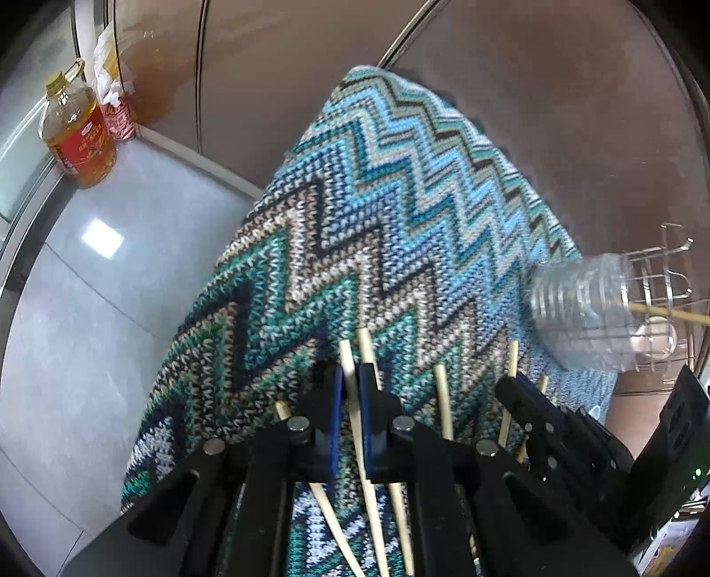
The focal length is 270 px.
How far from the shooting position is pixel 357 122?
14.7 centimetres

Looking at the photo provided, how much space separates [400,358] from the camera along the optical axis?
14.3 centimetres

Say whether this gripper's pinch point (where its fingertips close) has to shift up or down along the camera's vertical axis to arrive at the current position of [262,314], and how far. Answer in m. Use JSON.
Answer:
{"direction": "up", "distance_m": 0.028}

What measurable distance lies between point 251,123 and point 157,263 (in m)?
0.361

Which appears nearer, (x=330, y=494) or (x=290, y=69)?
(x=330, y=494)

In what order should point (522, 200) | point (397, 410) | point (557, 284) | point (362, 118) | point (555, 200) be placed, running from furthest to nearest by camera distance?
1. point (555, 200)
2. point (522, 200)
3. point (557, 284)
4. point (362, 118)
5. point (397, 410)

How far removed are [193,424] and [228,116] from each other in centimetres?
45.1

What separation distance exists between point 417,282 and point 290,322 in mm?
76

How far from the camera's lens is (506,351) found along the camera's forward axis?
0.182 metres

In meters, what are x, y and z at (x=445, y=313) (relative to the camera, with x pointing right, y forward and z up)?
(0.057, 0.160, -0.009)

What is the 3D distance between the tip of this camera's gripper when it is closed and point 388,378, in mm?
22

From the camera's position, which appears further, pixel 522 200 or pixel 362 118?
pixel 522 200

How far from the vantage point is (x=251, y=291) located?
0.367ft

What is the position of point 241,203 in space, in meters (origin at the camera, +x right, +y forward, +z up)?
(-0.259, 0.576, 0.225)

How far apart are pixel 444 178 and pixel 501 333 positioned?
4.84 inches

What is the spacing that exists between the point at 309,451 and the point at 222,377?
0.183 ft

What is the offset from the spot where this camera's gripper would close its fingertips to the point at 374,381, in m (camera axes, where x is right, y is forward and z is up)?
(0.009, -0.024, 0.002)

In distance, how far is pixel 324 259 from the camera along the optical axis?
5.02 inches

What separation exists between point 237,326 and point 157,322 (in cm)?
51.3

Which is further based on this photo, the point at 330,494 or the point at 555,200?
the point at 555,200

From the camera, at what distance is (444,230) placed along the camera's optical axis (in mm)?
171

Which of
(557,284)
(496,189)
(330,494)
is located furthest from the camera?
(496,189)

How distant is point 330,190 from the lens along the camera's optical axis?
0.132m

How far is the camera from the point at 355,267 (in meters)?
0.136

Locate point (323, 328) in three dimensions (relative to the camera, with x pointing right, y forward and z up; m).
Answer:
(-0.013, 0.127, -0.014)

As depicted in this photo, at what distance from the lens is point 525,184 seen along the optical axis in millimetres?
240

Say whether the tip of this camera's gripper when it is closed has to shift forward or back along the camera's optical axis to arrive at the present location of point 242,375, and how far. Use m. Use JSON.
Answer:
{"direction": "back", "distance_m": 0.023}
